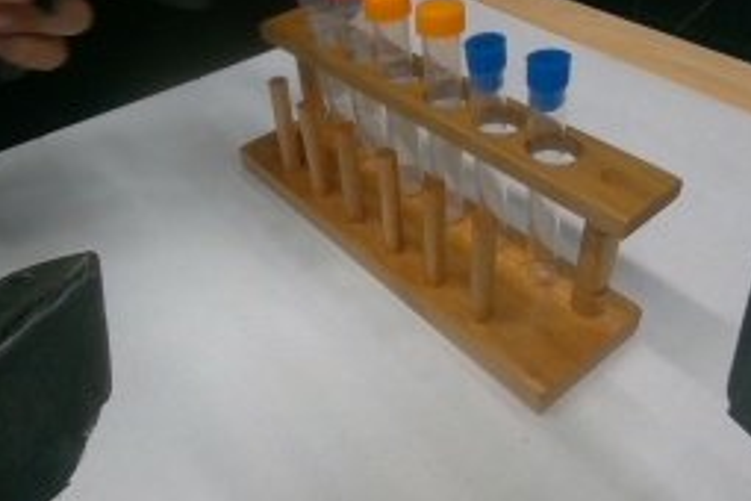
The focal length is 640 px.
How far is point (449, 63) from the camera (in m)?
0.276
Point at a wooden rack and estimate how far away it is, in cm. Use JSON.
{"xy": [537, 331], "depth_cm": 27.6}
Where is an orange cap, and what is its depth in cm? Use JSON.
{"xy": [443, 13], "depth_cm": 26.3}
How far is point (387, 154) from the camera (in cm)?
28.1
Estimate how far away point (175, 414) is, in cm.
27.7
